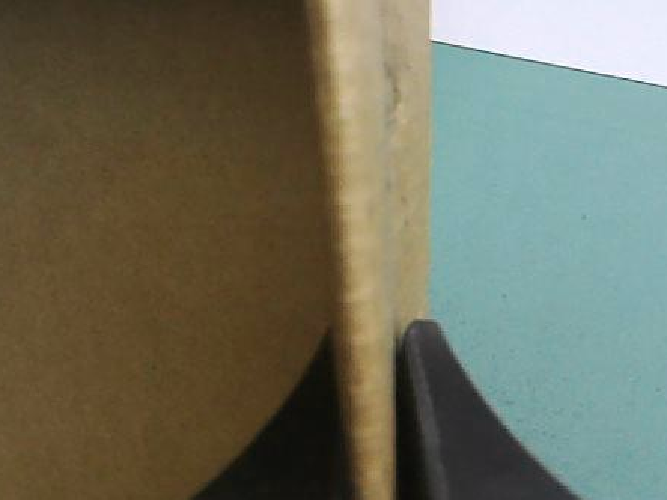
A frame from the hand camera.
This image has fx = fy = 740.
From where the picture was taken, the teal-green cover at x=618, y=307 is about 487 millimetres away.
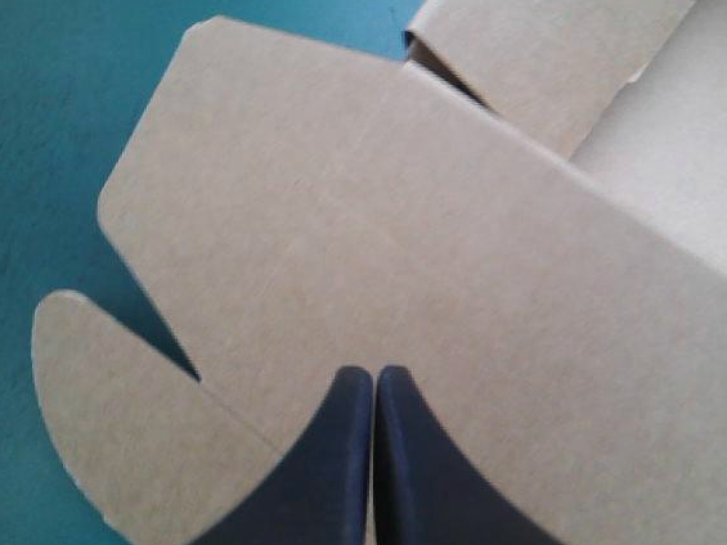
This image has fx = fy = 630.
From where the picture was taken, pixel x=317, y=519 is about 72 millimetres away.
